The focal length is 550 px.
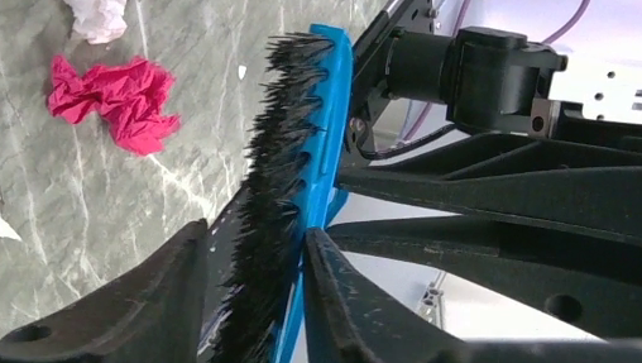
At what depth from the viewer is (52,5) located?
0.232 metres

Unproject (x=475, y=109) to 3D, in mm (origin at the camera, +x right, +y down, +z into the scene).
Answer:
(126, -60, 459)

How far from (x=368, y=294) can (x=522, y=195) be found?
8.8 cm

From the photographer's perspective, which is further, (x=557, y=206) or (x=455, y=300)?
(x=455, y=300)

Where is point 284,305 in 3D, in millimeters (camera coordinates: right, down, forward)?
(-9, 29, 127)

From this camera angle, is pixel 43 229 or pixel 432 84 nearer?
pixel 43 229

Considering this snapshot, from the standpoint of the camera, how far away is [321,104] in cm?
13.1

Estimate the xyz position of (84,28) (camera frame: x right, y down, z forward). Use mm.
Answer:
(-104, -67, 231)

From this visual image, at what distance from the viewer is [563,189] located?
0.533 ft

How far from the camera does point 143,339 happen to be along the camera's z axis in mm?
83

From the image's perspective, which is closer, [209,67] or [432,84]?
[209,67]

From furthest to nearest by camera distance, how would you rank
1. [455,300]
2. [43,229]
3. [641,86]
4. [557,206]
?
[455,300]
[641,86]
[43,229]
[557,206]

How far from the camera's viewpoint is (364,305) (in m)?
0.091

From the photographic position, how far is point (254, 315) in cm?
11.4

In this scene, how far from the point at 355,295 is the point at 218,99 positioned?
269 millimetres

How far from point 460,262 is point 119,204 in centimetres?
19.6

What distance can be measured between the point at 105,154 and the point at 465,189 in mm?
191

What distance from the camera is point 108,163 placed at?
0.925ft

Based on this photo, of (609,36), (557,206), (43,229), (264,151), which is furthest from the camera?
(609,36)

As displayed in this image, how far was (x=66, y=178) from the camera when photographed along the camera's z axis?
26.2cm

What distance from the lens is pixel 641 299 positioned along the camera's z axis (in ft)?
0.508

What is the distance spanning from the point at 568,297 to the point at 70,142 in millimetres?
223

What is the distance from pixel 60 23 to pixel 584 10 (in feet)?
2.167
